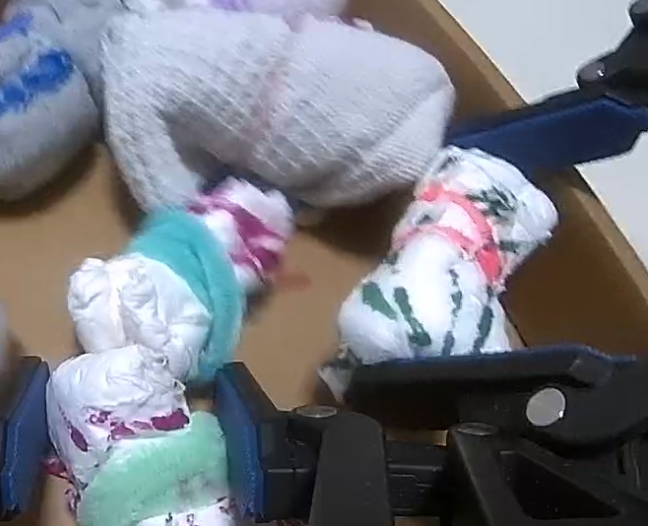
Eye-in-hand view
How far does point x=58, y=479 lie from the point of view of this shot? A rough figure will do.

6 inches

Depth of point x=500, y=520 from the viewer? A rough figure will do.

3 inches

What's the z-distance of point x=519, y=175 from the camera?
a. 12 inches
b. 7 inches

b.

